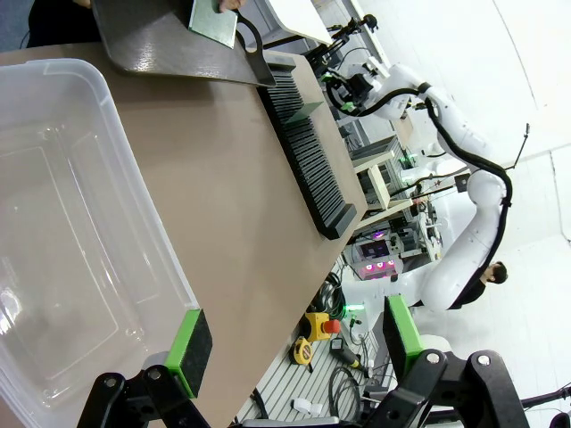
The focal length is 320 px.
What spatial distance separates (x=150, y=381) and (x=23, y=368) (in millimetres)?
265

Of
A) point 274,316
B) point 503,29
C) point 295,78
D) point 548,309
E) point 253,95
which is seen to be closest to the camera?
point 274,316

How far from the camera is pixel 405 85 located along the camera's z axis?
0.804 m

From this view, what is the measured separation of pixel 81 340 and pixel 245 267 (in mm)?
299

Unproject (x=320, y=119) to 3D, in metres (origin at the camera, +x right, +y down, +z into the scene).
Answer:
(0.112, -0.314, 0.983)

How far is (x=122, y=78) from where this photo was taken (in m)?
0.403

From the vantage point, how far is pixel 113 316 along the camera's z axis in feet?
1.060

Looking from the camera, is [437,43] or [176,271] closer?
[176,271]

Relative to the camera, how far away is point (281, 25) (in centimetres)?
94.3

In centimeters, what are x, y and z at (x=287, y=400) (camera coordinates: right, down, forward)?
(0.6, 45.4, 72.1)

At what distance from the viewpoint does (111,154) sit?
292mm

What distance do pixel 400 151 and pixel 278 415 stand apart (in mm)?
2623

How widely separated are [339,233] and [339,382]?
0.523m

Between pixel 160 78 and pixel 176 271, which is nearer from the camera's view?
pixel 176 271

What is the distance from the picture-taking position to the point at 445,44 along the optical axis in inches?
102.70

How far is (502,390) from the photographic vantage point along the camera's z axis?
7.2cm

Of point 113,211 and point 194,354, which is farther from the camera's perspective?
point 113,211

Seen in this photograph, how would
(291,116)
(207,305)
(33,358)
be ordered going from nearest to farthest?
(33,358) → (207,305) → (291,116)

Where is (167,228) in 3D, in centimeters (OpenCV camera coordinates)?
(-16.1, 1.3, 42.1)

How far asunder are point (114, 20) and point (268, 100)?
43.8 centimetres

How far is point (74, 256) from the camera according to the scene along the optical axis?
11.80 inches

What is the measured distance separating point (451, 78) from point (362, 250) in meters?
1.967

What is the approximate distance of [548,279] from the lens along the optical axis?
7.615 ft
